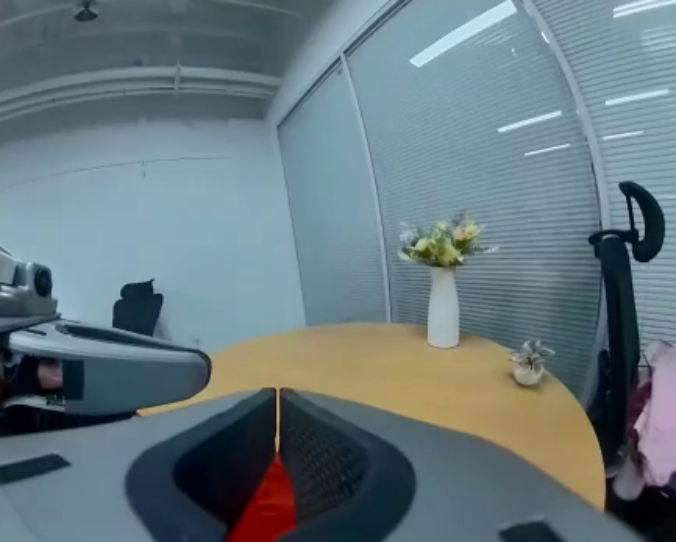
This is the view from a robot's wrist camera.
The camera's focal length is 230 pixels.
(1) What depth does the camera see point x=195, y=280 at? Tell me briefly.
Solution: From the viewpoint of this photo, point x=195, y=280 is 73.7 inches away.
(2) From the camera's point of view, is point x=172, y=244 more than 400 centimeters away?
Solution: no
